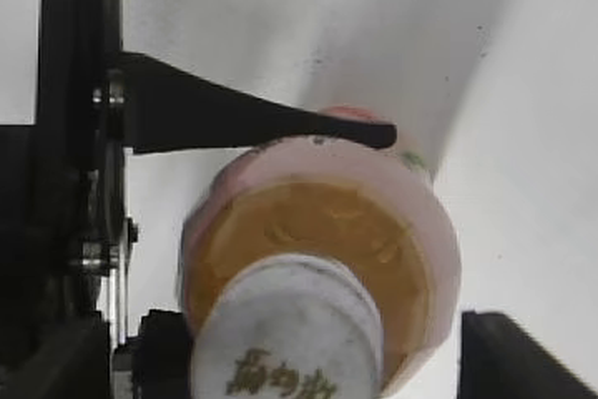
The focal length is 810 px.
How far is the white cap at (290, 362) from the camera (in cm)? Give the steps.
Actual size ≈ 2.9 cm
Opposite edges: (191, 362), (381, 362)
Size in pixels = 381 - 191 = 190 px
Distance from the camera = focal length · actual size / size in pixels = 810 · 2.9 / 190 = 12.4 cm
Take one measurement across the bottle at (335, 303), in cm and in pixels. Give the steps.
Actual size ≈ 5.9 cm
Opposite edges: (181, 303), (455, 303)
Size in pixels = 455 - 181 = 274 px
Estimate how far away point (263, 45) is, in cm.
33.1
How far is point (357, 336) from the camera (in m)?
0.122
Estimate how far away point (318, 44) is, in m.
0.329
